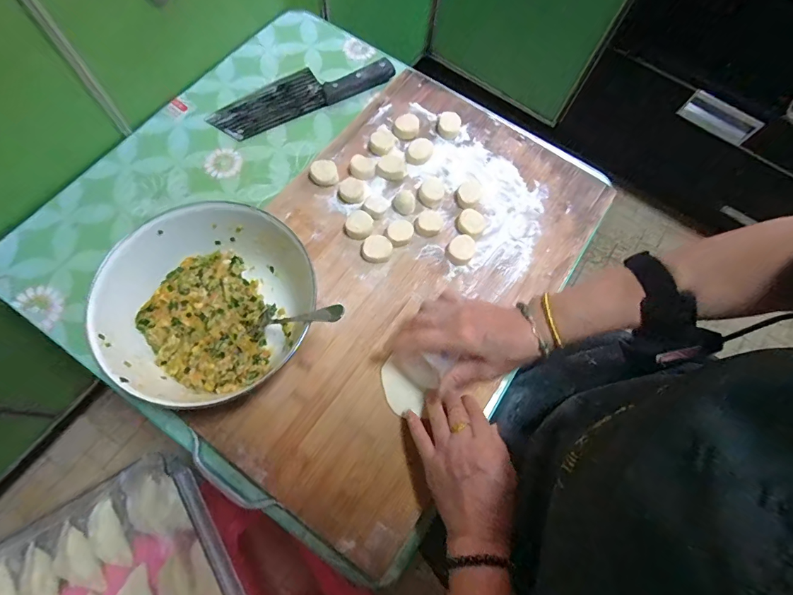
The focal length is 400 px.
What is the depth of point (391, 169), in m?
0.520
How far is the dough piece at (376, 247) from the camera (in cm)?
48.2
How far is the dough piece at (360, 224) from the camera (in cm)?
49.3
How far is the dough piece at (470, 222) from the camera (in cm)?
50.2
